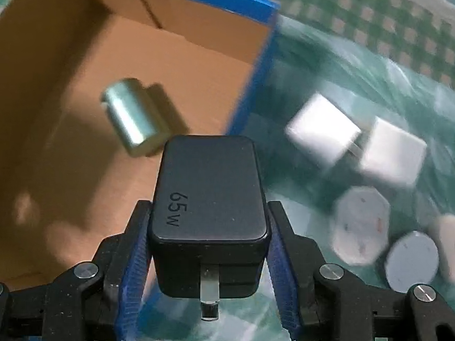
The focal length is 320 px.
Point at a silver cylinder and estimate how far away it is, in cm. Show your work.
Pixel: (134, 117)
Edges: (115, 130), (156, 104)
Size in the image = √((156 − 115)² + (130 − 104)²) = 49 px
Physical size ≈ 4.3 cm
Depth = focal length × physical size / size in the image = 320 × 4.3 / 49 = 28.1 cm
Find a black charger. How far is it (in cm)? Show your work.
Pixel: (208, 199)
Edges: (147, 228), (270, 228)
Size in the image = 270 − 147 = 123 px
Physical size ≈ 3.7 cm
Depth = focal length × physical size / size in the image = 320 × 3.7 / 123 = 9.6 cm
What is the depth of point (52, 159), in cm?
31.2
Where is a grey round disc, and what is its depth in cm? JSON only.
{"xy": [413, 262], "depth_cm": 22.2}
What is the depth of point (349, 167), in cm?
27.5
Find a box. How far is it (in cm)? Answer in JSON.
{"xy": [13, 114], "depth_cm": 29.4}
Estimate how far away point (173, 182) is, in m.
0.111
